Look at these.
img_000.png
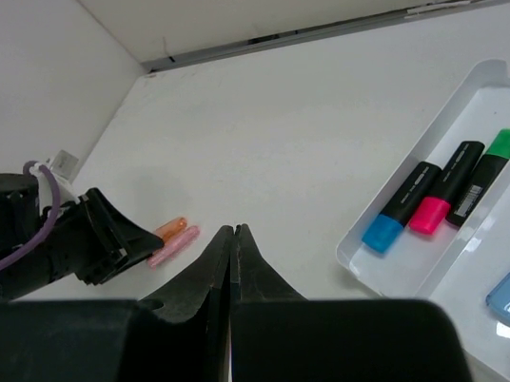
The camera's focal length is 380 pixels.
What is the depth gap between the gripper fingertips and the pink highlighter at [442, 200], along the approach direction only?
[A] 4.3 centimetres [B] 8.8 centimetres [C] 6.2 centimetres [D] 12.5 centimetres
[D]

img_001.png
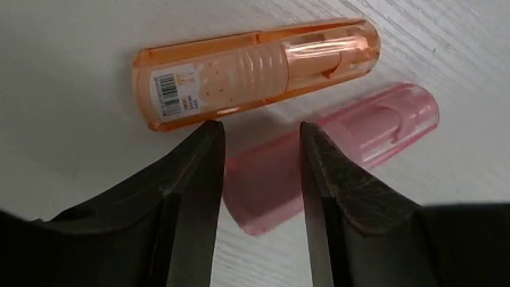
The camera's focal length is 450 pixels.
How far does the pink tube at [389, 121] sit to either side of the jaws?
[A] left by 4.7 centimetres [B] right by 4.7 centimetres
[B]

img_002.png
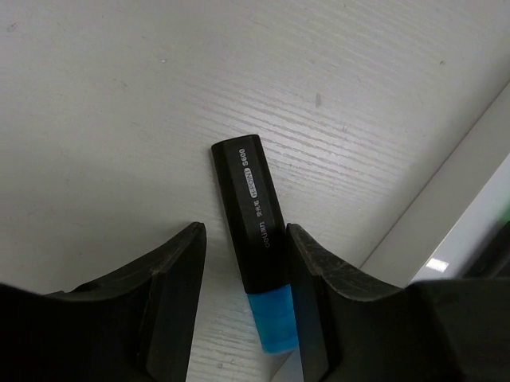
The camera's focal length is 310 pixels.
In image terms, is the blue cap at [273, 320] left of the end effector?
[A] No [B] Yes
[A]

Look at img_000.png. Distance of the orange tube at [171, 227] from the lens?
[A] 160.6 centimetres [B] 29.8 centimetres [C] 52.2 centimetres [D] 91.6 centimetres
[C]

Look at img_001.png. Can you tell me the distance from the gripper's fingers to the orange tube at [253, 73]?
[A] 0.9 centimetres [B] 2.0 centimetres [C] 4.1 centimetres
[B]

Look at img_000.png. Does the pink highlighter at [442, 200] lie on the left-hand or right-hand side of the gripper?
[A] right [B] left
[A]

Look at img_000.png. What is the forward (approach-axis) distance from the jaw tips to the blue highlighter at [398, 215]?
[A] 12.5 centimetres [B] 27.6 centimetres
[A]

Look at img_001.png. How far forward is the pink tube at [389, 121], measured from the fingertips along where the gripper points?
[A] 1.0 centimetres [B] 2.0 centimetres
[A]

